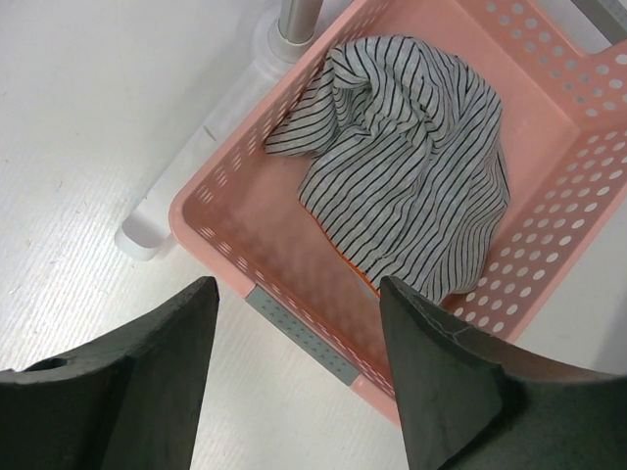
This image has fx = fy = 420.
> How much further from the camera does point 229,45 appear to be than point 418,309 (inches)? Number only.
8.1
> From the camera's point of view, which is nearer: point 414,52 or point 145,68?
point 414,52
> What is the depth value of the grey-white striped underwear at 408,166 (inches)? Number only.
10.5
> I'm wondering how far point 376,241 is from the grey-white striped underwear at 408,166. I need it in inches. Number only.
2.0
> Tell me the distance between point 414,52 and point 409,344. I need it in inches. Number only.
7.3
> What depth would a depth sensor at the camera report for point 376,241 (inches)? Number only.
10.9
